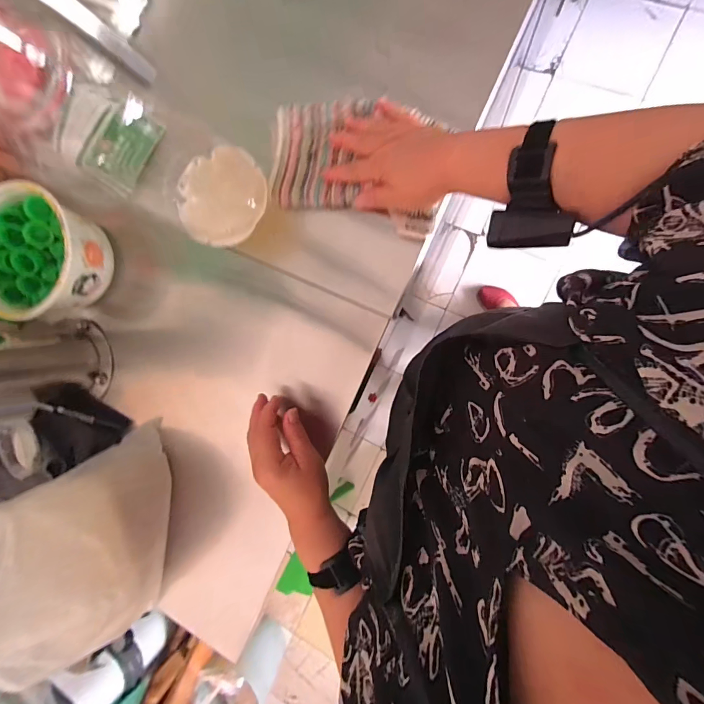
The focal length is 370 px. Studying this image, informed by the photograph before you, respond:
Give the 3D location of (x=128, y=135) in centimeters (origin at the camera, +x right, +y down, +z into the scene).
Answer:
(-31.7, -30.8, 49.6)

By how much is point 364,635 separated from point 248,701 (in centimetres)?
187.1

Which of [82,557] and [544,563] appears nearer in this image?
[544,563]

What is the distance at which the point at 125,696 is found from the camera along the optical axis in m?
1.132

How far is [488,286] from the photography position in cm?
141.2

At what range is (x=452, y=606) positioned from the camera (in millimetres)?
210

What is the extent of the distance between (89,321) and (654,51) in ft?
6.727

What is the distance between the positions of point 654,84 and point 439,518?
1.930m

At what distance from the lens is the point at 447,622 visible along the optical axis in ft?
0.684

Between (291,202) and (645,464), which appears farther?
(291,202)

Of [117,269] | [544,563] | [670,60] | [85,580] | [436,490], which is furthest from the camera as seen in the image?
[670,60]

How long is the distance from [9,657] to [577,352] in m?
0.601

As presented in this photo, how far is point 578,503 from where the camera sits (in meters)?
0.170

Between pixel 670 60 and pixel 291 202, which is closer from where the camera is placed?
pixel 291 202

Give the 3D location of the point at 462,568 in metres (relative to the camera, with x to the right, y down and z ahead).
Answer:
(0.063, 0.124, 0.218)

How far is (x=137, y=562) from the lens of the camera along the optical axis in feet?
1.448

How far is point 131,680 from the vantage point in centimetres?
114.2

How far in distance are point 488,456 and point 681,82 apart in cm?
196.6

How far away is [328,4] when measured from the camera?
3.352 feet

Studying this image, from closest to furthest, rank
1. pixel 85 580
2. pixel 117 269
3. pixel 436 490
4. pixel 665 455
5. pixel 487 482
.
pixel 665 455
pixel 487 482
pixel 436 490
pixel 85 580
pixel 117 269

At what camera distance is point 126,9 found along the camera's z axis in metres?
0.486

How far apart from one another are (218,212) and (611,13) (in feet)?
6.157

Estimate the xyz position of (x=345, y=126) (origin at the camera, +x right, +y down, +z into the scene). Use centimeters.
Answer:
(-0.9, -27.5, 43.6)
